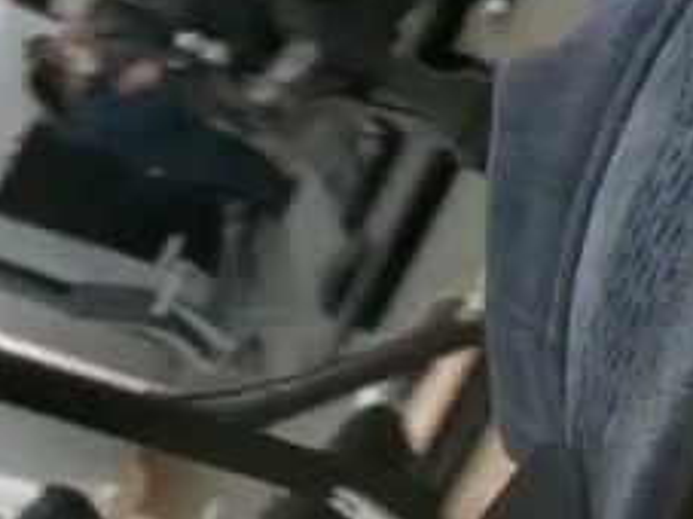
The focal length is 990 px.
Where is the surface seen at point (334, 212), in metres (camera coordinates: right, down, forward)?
(-0.010, -0.065, 1.425)

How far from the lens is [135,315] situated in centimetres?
482.2

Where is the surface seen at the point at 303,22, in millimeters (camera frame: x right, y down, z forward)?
(-23, -145, 630)

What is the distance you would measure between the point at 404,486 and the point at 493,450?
0.341 ft

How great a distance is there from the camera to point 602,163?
0.379 feet

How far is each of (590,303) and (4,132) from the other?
4999 millimetres

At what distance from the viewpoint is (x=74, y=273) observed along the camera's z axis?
4900 millimetres

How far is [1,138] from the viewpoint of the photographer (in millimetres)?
4831

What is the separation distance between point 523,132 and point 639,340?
0.169 ft

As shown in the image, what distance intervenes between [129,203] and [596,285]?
4.658m

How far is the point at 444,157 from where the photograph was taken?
4.032ft

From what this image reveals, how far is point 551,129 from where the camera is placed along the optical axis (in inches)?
5.13

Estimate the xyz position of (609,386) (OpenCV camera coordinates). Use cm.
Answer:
(2.6, 1.3, 9.5)

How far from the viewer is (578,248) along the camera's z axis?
0.378 ft

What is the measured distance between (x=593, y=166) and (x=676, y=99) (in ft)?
0.052

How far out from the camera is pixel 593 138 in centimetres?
11.9

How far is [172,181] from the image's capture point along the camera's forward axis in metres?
4.610
